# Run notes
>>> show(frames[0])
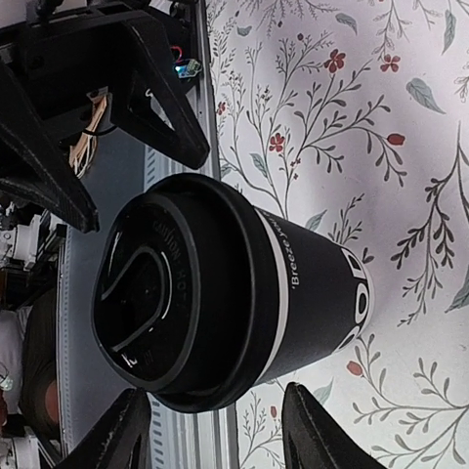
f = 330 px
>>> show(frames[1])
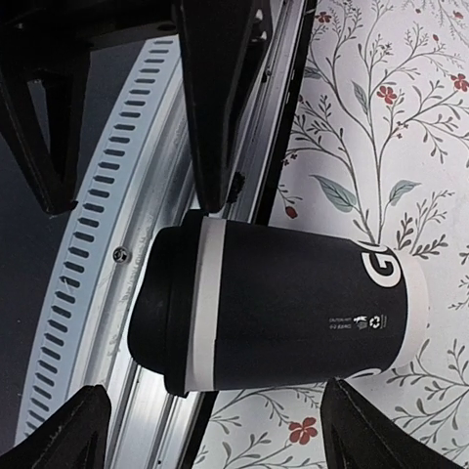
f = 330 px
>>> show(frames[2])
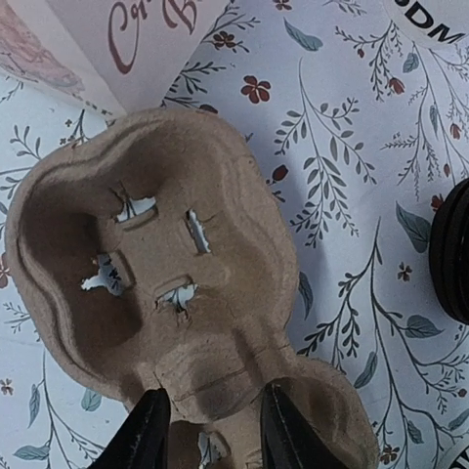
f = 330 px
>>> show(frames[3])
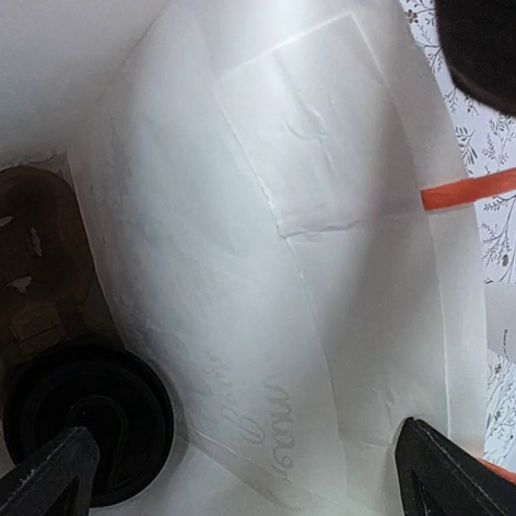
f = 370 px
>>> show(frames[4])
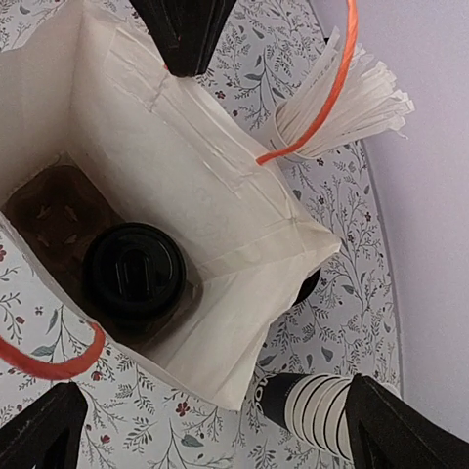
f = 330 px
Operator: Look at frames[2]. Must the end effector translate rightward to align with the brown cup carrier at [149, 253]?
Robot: Nope
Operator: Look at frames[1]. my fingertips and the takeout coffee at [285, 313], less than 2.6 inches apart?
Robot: Yep
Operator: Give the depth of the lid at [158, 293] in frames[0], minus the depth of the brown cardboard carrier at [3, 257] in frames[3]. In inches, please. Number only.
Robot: -4.0
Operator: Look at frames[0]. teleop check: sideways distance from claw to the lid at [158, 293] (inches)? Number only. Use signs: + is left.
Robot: +0.7
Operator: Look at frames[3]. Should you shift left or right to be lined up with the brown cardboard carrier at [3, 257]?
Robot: left
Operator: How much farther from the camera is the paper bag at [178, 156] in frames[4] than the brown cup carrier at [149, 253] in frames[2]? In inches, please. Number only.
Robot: 2.3
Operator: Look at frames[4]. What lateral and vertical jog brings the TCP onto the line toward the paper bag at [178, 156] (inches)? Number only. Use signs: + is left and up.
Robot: +0.8, +1.6
